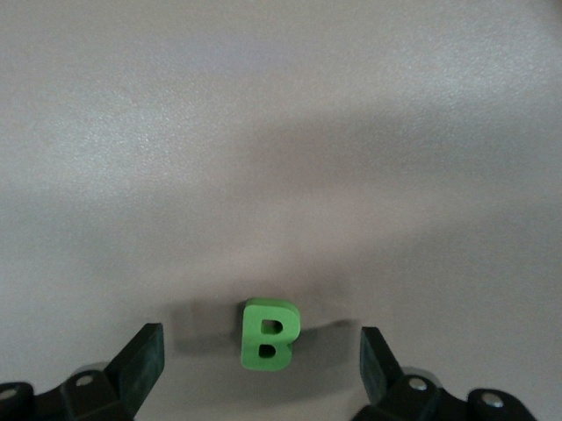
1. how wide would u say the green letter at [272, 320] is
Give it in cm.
A gripper closing on the green letter at [272, 320] needs an opening of about 2.3 cm.
